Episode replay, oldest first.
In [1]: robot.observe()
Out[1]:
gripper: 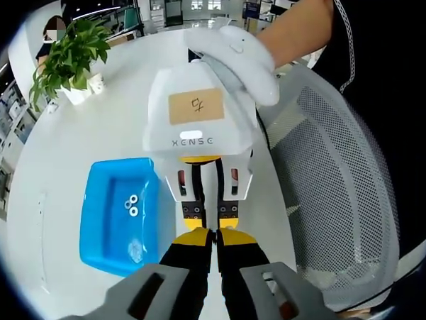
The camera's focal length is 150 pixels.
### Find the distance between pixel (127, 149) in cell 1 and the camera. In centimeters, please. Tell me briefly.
The depth of pixel (127, 149) in cell 1 is 27.3 centimeters.

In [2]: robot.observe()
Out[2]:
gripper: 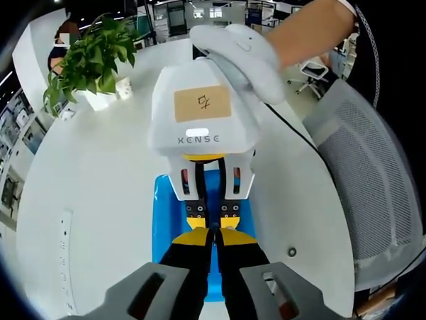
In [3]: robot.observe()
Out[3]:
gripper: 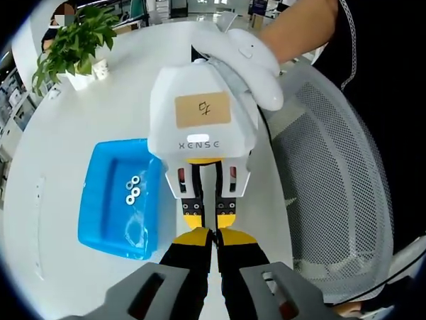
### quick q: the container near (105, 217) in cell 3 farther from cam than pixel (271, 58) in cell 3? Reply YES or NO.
YES.

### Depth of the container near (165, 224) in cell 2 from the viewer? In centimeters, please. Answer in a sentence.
The camera depth at the container near (165, 224) in cell 2 is 18.9 centimeters.

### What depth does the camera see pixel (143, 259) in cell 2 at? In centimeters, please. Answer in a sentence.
The camera is separated from pixel (143, 259) in cell 2 by 17.5 centimeters.

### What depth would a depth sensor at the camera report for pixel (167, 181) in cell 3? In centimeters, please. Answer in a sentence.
Pixel (167, 181) in cell 3 lies at roughly 23.4 centimeters from the camera.

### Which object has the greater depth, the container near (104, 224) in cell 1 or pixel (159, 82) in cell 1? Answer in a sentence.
From the camera's viewpoint, the farther of the container near (104, 224) in cell 1 and pixel (159, 82) in cell 1 is the container near (104, 224) in cell 1.

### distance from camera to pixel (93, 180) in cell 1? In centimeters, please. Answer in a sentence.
The range from the camera to pixel (93, 180) in cell 1 is 18.7 centimeters.

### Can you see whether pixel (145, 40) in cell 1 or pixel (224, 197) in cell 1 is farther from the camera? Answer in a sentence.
From the camera's viewpoint, the farther of pixel (145, 40) in cell 1 and pixel (224, 197) in cell 1 is pixel (145, 40) in cell 1.

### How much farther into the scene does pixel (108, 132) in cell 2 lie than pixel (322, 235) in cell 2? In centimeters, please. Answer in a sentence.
Relative to the camera, pixel (108, 132) in cell 2 is deeper than pixel (322, 235) in cell 2 by 16.5 centimeters.

